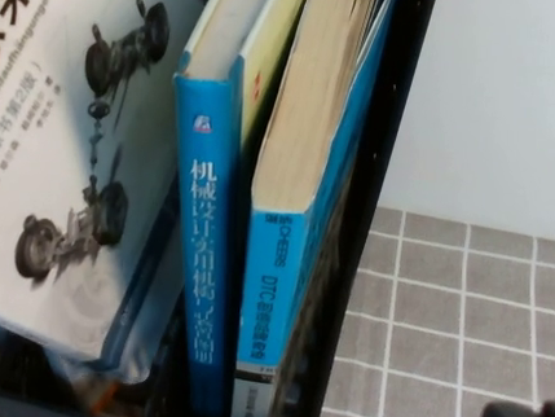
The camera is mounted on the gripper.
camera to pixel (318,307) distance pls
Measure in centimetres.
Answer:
53.4
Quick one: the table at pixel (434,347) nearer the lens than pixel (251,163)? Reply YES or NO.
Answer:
NO.
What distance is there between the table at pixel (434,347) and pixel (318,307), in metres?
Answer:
0.082
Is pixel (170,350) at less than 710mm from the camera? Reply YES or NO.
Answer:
YES.
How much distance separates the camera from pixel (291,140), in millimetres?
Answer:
308
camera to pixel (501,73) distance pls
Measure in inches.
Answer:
20.4
